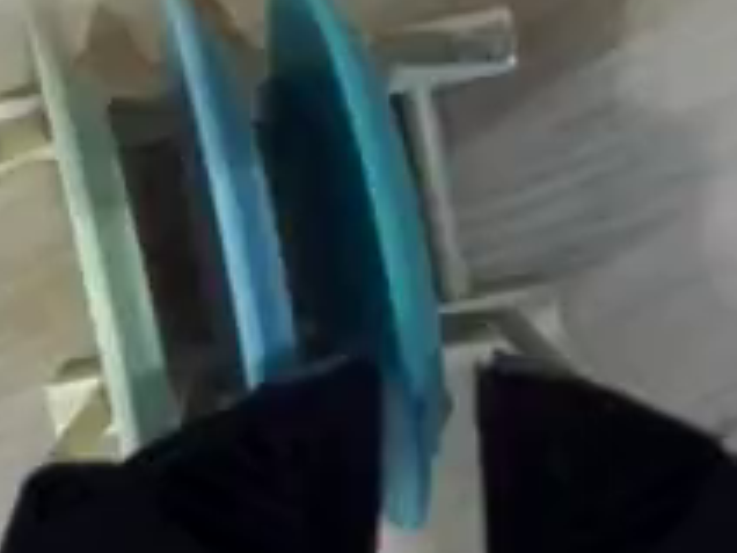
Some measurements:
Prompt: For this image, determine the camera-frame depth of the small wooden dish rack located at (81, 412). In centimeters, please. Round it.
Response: ~31 cm

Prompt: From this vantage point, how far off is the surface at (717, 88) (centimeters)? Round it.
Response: ~32 cm

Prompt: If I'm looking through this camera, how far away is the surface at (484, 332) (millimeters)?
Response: ~317 mm

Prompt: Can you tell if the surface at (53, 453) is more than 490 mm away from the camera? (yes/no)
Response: No

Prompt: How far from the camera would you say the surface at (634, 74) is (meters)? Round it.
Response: ~0.32 m

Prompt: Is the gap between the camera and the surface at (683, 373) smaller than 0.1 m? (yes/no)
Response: No

